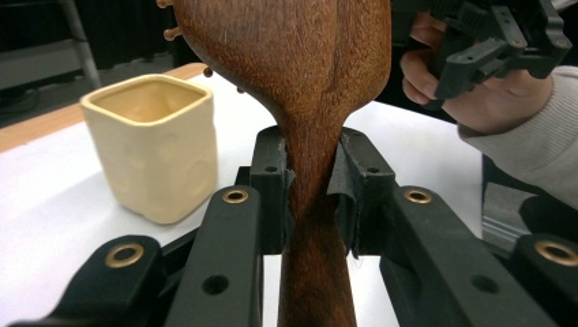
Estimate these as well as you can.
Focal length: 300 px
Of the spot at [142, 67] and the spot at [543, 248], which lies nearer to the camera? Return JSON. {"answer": "spot at [543, 248]"}
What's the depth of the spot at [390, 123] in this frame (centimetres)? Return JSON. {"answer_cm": 47.1}
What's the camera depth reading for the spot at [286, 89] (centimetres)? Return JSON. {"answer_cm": 9.6}
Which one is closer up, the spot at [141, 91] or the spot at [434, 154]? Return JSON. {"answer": "spot at [141, 91]"}
